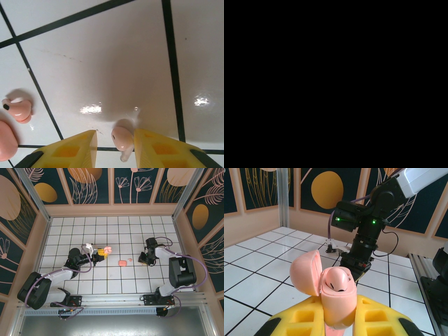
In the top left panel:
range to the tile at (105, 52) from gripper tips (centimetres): 6
